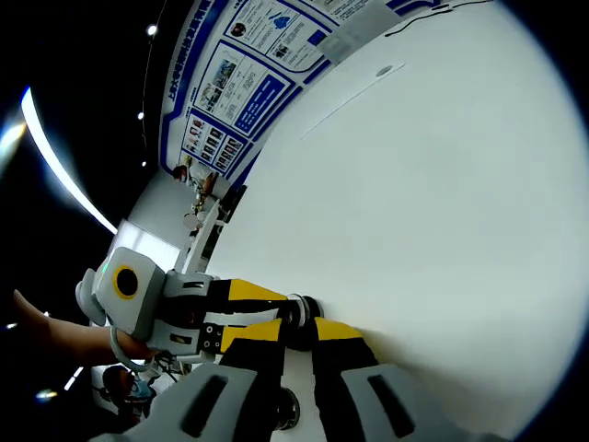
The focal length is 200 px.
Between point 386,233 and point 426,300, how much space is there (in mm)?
57

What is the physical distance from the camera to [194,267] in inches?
67.69

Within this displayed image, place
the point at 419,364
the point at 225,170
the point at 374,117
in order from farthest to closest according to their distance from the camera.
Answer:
the point at 225,170 > the point at 374,117 > the point at 419,364

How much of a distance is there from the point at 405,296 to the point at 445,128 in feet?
0.444

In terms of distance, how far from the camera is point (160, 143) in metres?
2.919

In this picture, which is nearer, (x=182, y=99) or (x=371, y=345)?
(x=371, y=345)

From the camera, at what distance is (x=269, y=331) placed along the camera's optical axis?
0.087 m

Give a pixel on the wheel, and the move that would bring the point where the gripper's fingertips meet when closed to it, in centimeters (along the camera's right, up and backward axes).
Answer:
(303, 307), offset (-0.1, 0.8, 0.0)

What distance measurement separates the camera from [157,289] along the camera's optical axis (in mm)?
133

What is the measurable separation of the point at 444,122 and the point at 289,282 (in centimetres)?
21.1

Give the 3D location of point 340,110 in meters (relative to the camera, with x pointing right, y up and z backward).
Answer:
(0.080, 0.224, -0.318)

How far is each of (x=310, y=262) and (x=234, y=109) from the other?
8.751ft

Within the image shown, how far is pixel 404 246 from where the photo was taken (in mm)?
108

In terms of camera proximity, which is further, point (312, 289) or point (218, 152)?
point (218, 152)

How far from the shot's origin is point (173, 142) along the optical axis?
2.862 metres

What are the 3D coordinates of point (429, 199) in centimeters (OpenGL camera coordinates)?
(8.5, 1.9, -10.6)

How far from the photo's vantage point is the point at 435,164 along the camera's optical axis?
0.360 feet

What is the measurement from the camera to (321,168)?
255 mm
